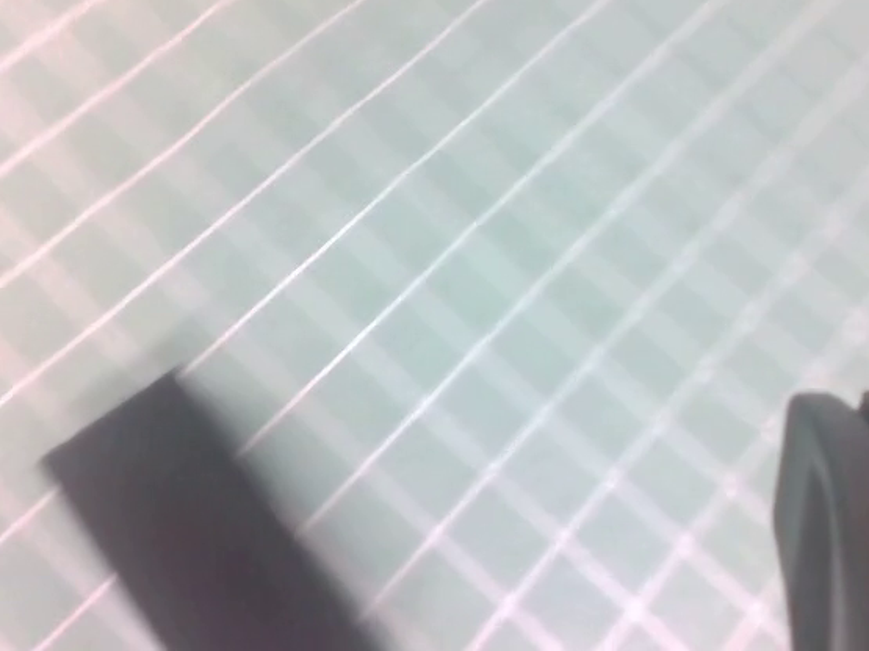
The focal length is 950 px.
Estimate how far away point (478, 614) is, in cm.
44.3
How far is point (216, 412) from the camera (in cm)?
45.5
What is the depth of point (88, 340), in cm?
46.0
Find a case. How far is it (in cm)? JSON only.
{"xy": [174, 526], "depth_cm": 41.4}
